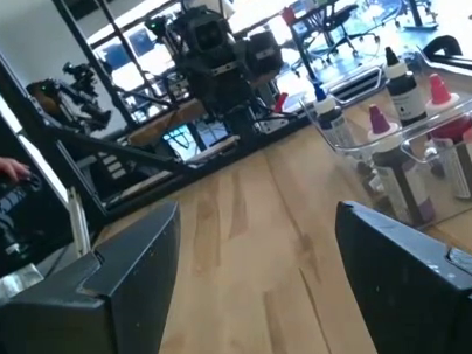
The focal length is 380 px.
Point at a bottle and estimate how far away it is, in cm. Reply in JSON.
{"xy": [402, 182], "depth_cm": 34.1}
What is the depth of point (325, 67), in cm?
439.2
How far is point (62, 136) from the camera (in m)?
0.74
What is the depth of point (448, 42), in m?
0.71
